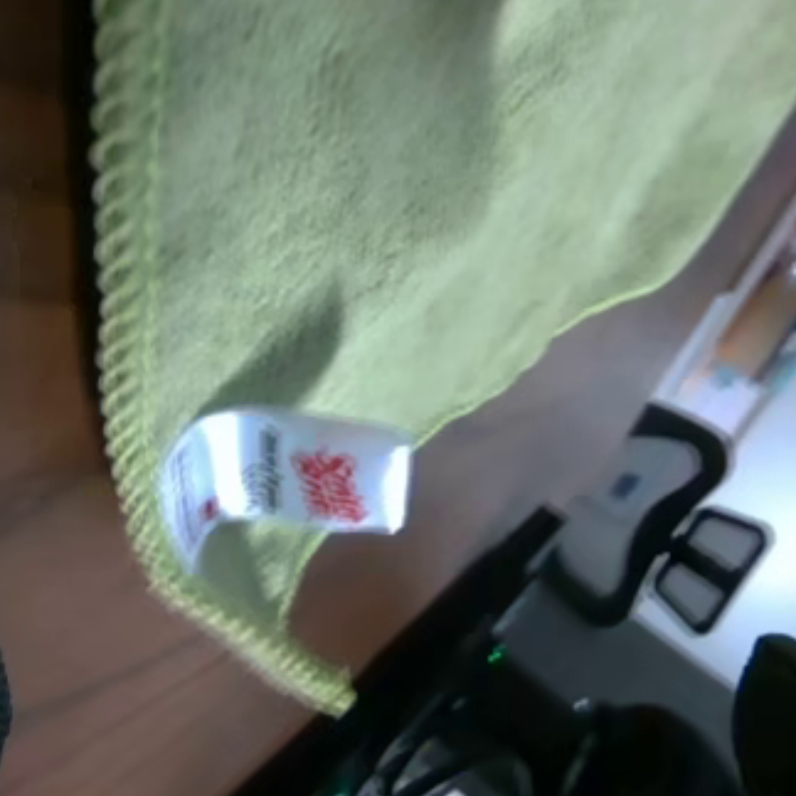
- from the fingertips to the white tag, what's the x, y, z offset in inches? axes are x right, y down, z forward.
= (-0.5, -0.9, 0.4)
